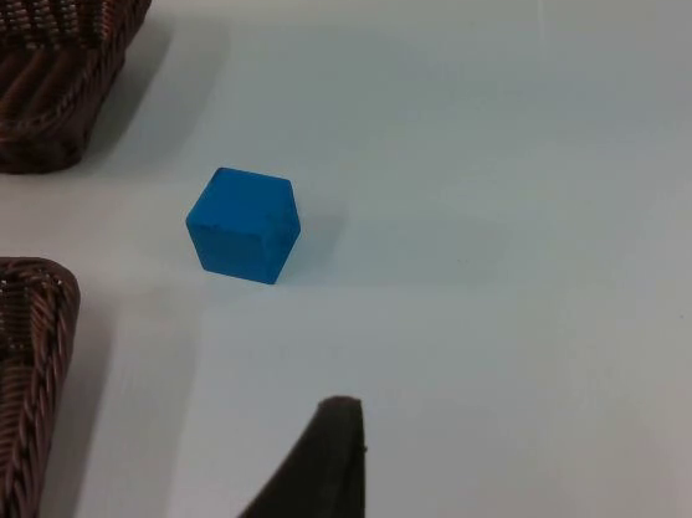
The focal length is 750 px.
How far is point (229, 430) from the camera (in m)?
0.42
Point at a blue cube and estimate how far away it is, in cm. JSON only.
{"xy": [244, 226], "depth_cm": 44.8}
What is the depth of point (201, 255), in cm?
47.6
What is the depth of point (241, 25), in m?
0.66
